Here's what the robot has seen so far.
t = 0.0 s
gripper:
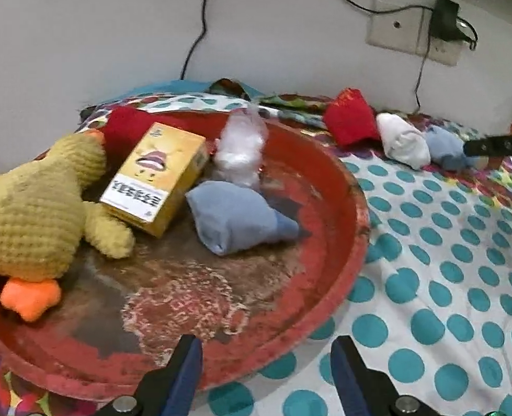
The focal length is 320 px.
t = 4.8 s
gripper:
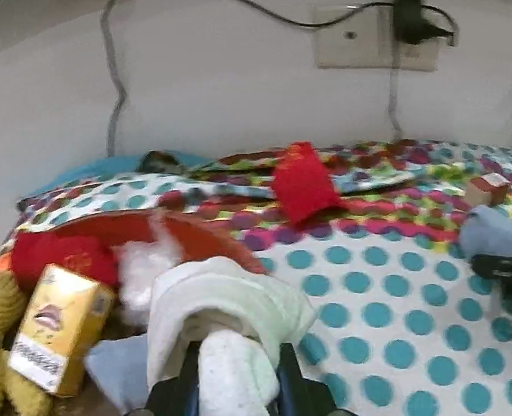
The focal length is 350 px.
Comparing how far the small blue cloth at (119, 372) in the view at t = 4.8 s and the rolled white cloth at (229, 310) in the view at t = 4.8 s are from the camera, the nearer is the rolled white cloth.
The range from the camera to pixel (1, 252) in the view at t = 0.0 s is 15.7 centimeters.
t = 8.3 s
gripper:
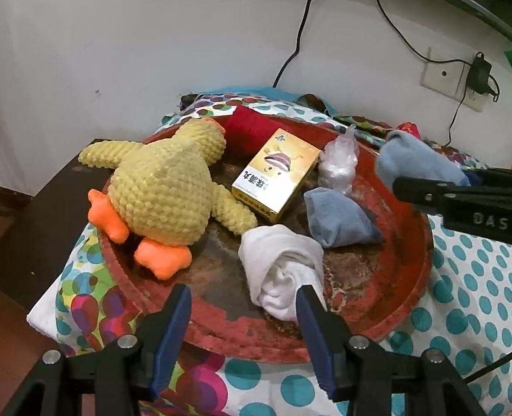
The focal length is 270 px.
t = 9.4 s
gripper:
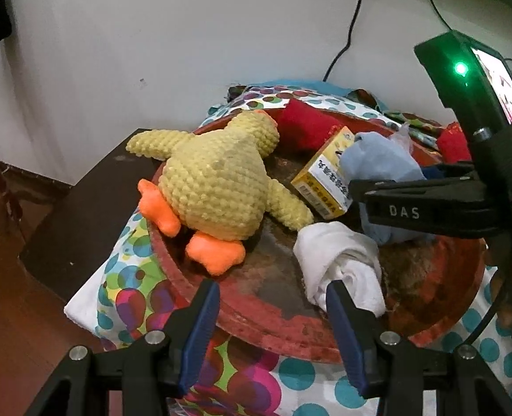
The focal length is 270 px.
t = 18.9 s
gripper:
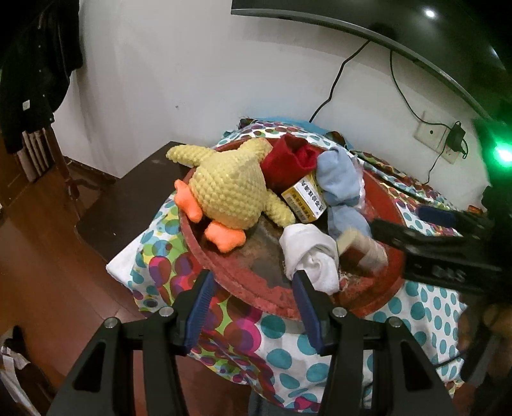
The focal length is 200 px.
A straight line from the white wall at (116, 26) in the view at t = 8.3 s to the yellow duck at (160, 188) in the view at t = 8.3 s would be 53.1 centimeters long.
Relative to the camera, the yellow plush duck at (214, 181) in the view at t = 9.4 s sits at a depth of 18.1 centimeters.
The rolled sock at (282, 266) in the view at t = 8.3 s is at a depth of 17.3 centimeters.
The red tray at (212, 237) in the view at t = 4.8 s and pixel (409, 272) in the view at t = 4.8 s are 17.2 centimeters apart.
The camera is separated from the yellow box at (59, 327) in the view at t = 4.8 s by 19.9 centimeters.
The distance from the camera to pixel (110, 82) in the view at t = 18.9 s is 54.9 centimeters.
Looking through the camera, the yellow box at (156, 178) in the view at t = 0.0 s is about 23.7 centimeters away.
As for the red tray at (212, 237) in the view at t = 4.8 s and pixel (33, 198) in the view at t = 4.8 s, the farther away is pixel (33, 198) in the view at t = 4.8 s.
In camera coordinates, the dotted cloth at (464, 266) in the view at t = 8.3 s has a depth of 24.2 centimeters.
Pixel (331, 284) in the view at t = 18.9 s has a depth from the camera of 15.8 centimeters.
